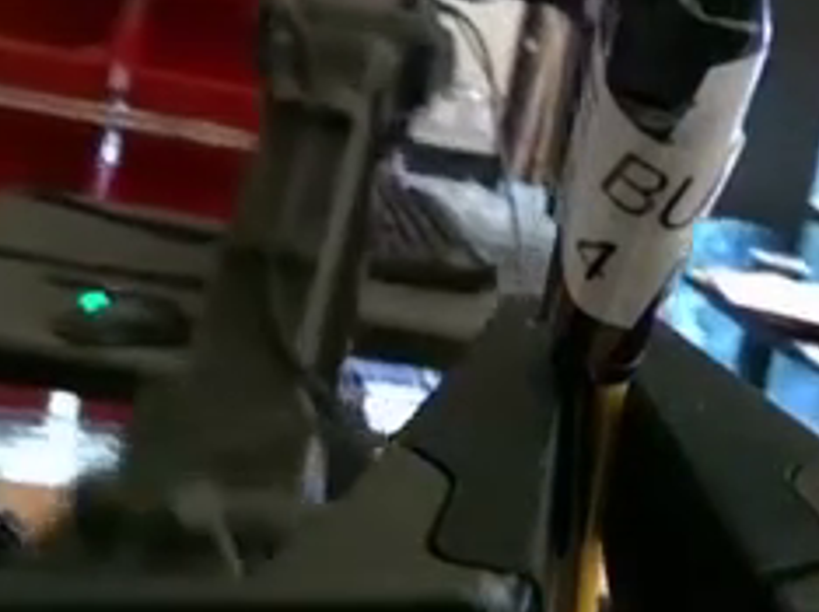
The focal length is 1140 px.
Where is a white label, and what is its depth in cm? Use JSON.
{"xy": [645, 176], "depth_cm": 7.6}
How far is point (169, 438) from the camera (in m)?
0.360
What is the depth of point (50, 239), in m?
1.260
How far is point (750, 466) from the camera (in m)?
0.070
